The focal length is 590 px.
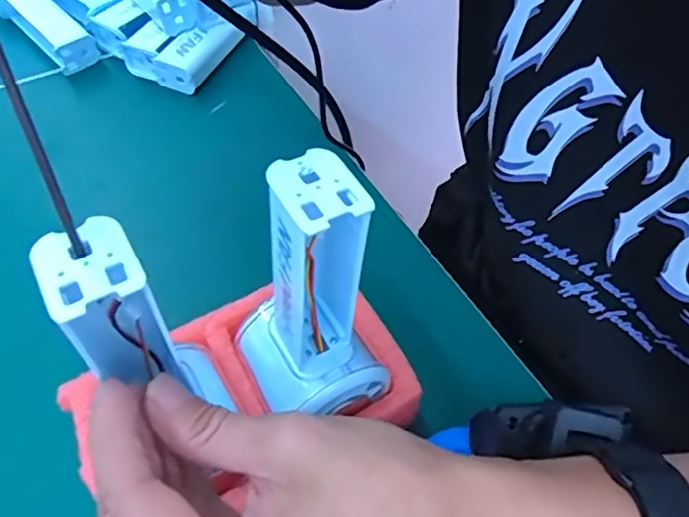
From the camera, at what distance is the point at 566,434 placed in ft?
0.786

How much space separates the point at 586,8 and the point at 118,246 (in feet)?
0.657

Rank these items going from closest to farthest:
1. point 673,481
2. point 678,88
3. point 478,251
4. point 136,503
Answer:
1. point 136,503
2. point 673,481
3. point 678,88
4. point 478,251

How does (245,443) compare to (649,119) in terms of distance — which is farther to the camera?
(649,119)

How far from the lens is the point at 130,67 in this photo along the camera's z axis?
18.41 inches

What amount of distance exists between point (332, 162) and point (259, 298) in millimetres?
125

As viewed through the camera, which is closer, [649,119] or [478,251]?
[649,119]

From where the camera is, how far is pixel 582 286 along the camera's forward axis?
315 mm

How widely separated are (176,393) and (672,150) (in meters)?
0.218

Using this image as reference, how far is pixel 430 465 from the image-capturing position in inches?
7.11

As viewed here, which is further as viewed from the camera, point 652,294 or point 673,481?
point 652,294

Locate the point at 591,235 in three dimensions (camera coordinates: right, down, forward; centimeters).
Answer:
(12.6, -1.2, 29.6)

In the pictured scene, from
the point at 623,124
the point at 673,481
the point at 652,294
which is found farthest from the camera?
the point at 652,294

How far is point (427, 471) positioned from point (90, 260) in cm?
11.6

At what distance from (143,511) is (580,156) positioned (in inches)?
9.15

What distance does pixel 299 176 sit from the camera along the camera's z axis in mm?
191

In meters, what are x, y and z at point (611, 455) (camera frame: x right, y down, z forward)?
(0.097, 0.071, 0.212)

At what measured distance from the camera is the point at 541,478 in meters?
0.190

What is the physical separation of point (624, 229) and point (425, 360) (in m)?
0.128

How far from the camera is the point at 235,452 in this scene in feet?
0.601

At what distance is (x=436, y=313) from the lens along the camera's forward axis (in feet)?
1.134

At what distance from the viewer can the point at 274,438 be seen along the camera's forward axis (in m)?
0.180

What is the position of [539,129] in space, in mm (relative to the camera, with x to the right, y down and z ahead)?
(92, -61, 274)
